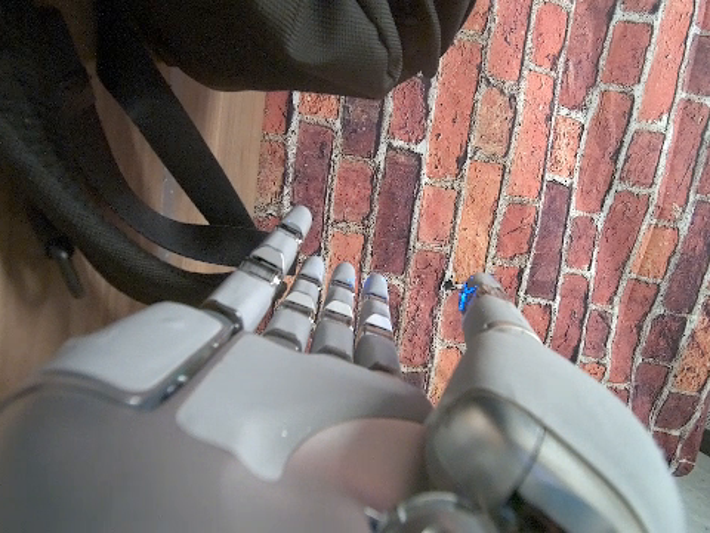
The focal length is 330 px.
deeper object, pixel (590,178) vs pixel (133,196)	Pixel (590,178)
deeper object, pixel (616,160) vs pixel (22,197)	Pixel (616,160)
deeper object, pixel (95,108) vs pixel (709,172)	Pixel (709,172)
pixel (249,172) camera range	449 mm
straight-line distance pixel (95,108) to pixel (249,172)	289 mm
